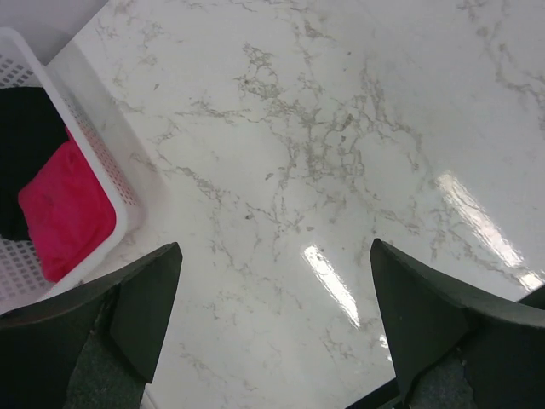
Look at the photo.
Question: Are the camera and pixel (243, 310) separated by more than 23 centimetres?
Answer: Yes

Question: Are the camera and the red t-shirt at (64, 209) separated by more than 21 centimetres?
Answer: Yes

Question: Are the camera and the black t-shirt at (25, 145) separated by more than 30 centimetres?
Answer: Yes

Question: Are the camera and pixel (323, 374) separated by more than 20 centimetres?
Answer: Yes

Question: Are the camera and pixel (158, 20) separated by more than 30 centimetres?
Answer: Yes

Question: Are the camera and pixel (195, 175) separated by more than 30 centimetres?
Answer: Yes

